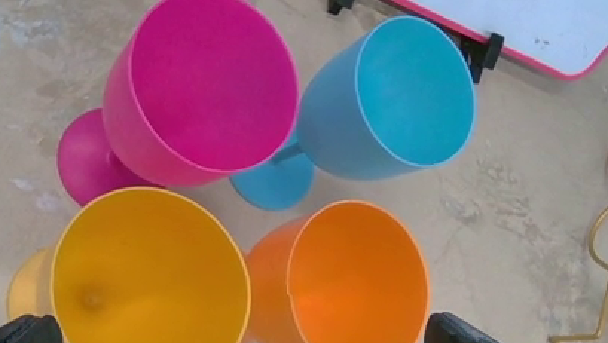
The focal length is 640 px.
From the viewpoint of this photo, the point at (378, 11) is 22.4 in away.
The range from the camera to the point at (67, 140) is 15.9 in.
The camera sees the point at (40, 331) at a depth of 5.1 in.
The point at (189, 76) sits 13.4 in from the camera.
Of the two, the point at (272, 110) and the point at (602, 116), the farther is the point at (602, 116).
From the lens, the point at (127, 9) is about 17.6 in away.
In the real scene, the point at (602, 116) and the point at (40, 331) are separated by 27.8 in, point to point.
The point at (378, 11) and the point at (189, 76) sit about 10.8 in from each other.
